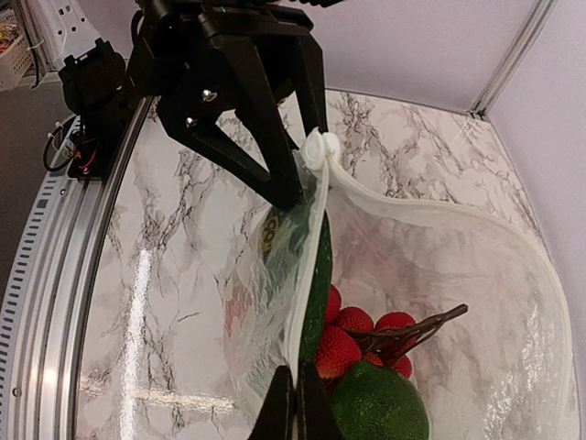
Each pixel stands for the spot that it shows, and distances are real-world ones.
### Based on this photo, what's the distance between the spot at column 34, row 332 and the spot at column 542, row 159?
861 millimetres.

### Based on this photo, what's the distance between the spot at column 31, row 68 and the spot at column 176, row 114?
716 millimetres.

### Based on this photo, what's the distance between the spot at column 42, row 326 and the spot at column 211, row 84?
352 millimetres.

